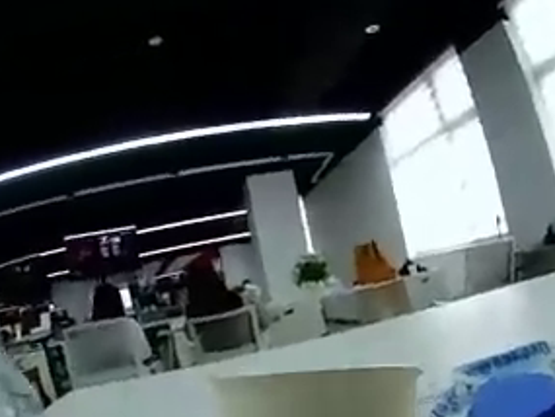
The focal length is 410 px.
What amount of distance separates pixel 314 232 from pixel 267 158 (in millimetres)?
1291

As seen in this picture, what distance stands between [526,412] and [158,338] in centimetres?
313.5

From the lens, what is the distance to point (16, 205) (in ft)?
15.30

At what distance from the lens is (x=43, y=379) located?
2633 millimetres

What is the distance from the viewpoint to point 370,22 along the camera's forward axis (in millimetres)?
3590

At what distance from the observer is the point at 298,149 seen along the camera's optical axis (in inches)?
216.80

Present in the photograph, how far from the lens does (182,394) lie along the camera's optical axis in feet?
2.03

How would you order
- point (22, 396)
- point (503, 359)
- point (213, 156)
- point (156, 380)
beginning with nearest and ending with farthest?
point (22, 396) → point (503, 359) → point (156, 380) → point (213, 156)

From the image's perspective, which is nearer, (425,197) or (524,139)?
(524,139)

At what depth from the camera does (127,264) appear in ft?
14.76

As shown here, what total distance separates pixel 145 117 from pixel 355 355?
13.677 feet

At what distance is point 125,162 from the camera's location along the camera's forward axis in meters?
4.89

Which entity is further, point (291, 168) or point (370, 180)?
point (291, 168)

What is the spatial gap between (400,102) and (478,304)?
3.99 metres

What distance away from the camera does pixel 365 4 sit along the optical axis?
3344mm

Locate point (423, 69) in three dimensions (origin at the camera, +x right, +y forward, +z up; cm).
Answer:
(149.4, 407.7, 153.3)

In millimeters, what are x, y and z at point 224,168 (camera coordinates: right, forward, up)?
(-715, 5599, 545)

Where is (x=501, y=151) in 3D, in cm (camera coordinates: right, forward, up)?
(176.5, 297.5, 51.7)

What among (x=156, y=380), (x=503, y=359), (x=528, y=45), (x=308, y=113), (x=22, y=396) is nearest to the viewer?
(x=22, y=396)

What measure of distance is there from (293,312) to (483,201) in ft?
6.14

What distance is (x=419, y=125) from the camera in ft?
13.53

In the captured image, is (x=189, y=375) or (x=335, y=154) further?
(x=335, y=154)

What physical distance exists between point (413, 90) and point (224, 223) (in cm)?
302.1
